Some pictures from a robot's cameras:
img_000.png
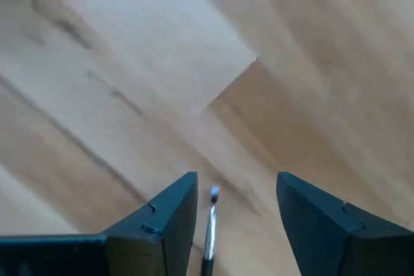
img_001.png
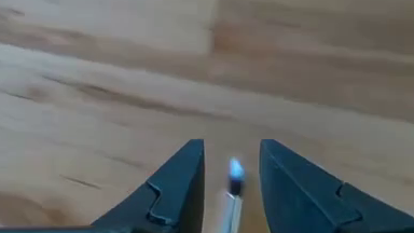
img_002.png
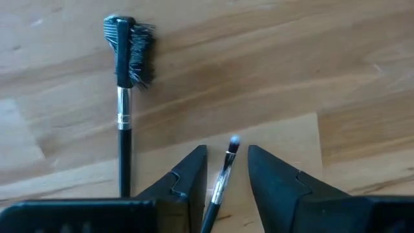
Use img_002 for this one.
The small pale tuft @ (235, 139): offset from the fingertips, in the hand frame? Roughly 0.2 centimeters to the right, 0.8 centimeters up and 0.1 centimeters back.
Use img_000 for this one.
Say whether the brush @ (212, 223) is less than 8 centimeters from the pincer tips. Yes
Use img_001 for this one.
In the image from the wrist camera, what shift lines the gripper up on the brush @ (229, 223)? It needs 0.1 centimeters to the left and 3.3 centimeters down.
